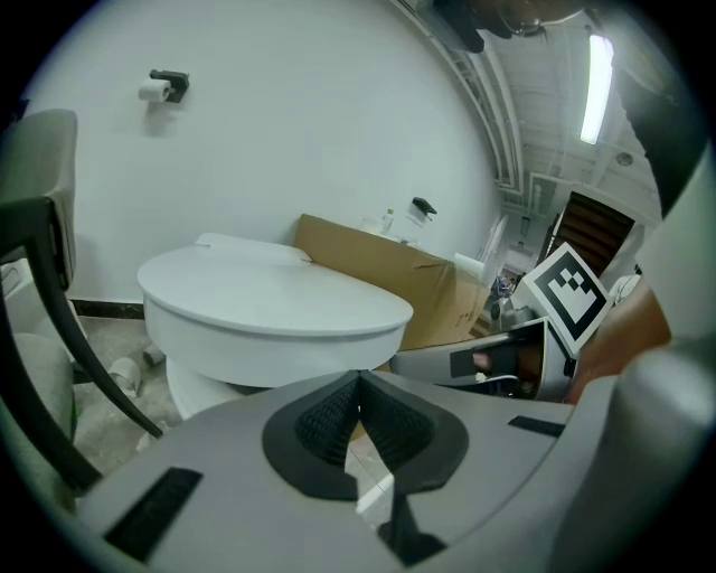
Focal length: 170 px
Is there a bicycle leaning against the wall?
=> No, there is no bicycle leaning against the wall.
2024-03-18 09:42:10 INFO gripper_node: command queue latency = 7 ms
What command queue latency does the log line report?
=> 7 ms
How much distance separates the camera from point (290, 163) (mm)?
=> 669 mm
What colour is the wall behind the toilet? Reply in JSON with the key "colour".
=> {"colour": "white"}
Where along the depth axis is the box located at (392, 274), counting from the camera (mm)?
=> 371 mm
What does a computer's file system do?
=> A file system organises how data is stored and found on a drive.
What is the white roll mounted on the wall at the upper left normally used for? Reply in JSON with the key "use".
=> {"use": "wiping after using the toilet"}
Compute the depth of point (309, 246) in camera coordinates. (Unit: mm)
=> 693 mm
